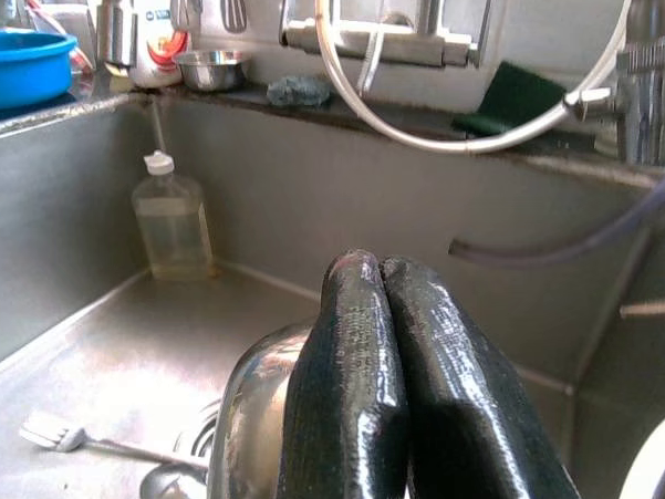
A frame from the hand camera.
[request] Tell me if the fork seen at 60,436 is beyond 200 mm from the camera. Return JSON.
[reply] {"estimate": true}
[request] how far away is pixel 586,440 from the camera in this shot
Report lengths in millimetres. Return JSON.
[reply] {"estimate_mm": 349}
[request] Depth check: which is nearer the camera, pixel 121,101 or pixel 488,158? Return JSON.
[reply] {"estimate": "pixel 488,158"}
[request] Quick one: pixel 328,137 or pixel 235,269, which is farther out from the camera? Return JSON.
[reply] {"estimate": "pixel 235,269"}
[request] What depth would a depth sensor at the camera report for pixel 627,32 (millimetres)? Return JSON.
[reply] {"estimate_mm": 193}
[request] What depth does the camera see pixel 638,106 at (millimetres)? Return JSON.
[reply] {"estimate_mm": 195}
